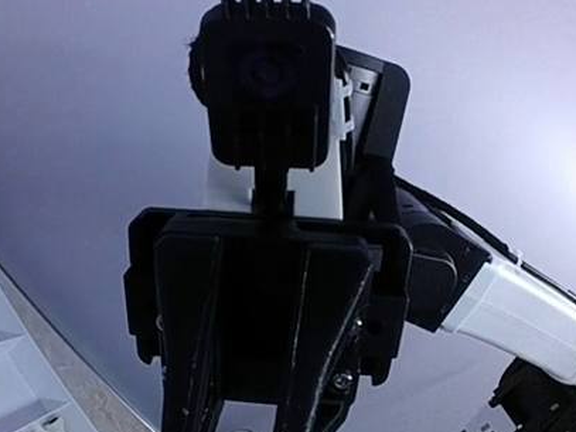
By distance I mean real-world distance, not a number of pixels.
direct distance the spot at (135, 48)–the spot at (48, 241) ... 27 cm
the spot at (438, 118) depth from viewpoint ... 56 cm
shallower of the spot at (188, 397) and the spot at (135, 48) ... the spot at (188, 397)
Distance (the spot at (188, 397), the spot at (282, 82)) ... 8 cm
distance from camera to the spot at (48, 241) ... 59 cm
the spot at (282, 82)/the spot at (462, 373) farther from lens ... the spot at (462, 373)
estimated depth of the spot at (113, 43) ... 55 cm
